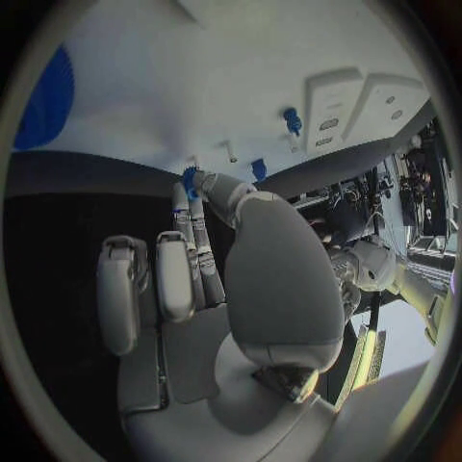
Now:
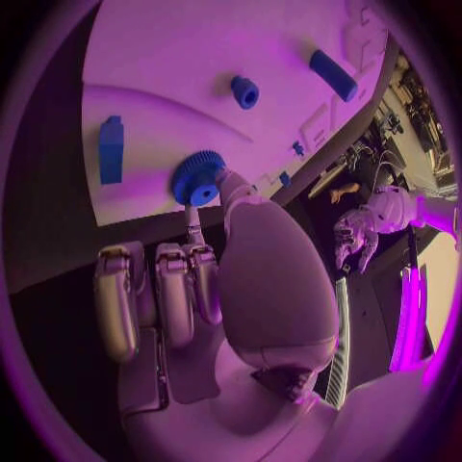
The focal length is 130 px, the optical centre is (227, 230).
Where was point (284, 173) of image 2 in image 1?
[260, 162]
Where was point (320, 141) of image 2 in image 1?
[325, 138]
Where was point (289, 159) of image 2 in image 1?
[273, 139]
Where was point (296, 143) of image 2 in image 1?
[291, 112]
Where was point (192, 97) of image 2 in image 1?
out of view
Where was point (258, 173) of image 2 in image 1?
[210, 130]
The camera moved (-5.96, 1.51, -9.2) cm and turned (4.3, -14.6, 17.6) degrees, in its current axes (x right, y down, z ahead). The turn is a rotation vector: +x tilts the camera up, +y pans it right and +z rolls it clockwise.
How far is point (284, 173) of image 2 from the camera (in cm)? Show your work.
In image 1: (260, 162)
Lens distortion: too large to triangulate
Depth by eye ~ 25.8 cm
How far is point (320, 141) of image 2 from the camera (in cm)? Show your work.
In image 1: (325, 138)
Lens distortion: too large to triangulate
Depth by eye ~ 19.3 cm
